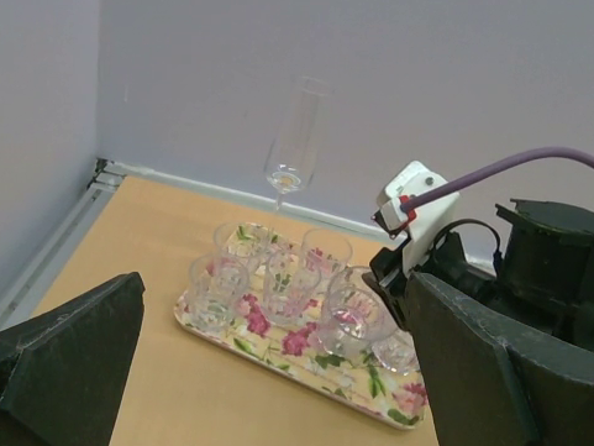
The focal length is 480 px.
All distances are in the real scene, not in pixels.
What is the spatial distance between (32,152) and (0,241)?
0.344 ft

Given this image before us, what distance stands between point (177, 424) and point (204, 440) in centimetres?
2.9

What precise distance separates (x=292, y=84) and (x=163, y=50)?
177 mm

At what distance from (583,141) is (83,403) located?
0.738 m

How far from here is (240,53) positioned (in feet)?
2.100

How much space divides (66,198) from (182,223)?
0.540 feet

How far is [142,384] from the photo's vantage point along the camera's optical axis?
0.462 metres

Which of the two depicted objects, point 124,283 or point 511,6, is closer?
point 124,283

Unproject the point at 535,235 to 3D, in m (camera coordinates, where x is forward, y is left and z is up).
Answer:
(0.304, -0.150, -0.008)

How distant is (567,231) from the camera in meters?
0.293

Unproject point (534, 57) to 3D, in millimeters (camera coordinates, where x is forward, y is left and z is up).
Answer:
(611, -300, 209)

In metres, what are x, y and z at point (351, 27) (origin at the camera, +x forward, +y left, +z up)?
(0.608, -0.068, 0.245)

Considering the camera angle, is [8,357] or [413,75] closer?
[8,357]

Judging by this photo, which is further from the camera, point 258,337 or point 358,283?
point 358,283

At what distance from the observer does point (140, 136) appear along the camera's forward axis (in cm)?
72.9

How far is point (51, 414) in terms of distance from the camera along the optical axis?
0.308ft

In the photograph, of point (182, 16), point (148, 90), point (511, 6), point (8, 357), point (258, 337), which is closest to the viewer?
point (8, 357)

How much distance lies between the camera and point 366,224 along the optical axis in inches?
31.01

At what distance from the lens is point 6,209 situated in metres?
0.512

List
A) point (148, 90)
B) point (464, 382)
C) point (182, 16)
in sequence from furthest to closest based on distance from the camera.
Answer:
point (148, 90)
point (182, 16)
point (464, 382)

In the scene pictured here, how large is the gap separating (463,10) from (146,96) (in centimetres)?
43.6

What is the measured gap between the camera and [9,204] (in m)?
0.515

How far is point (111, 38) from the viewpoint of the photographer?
2.103 feet
